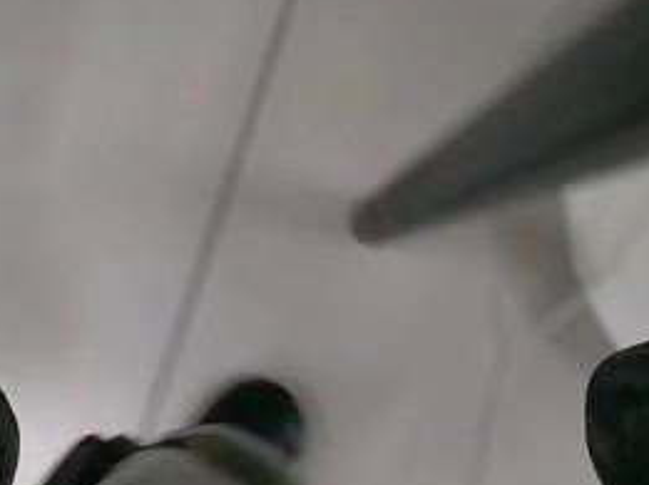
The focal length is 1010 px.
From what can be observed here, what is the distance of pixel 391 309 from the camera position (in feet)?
2.049

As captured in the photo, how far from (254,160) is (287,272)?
2.82 inches

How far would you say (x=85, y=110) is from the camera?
61.5 centimetres

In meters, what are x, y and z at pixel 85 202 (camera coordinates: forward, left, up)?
(0.613, 0.148, 0.024)

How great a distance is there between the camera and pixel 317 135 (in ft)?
2.056

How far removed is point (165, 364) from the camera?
0.611 m

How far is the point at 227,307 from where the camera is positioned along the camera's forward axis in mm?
617

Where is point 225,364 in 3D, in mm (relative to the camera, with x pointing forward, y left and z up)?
(615, 62, -75)

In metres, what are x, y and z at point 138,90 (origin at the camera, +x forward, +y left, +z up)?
(0.619, 0.116, 0.093)

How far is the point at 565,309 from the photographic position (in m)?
0.629

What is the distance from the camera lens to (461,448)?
622 millimetres

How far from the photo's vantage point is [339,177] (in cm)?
62.6

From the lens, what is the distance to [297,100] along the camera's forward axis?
62.7 centimetres
